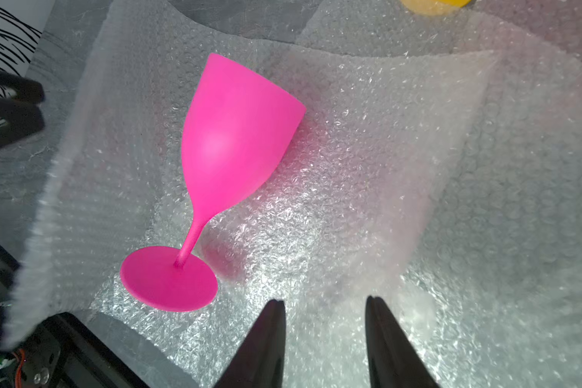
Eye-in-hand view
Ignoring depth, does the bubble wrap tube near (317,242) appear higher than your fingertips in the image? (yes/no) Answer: yes
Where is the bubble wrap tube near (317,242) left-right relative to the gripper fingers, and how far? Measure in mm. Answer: 8 millimeters to the left
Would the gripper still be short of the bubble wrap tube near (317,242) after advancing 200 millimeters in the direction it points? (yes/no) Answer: no
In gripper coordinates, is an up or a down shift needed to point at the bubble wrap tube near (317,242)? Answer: down
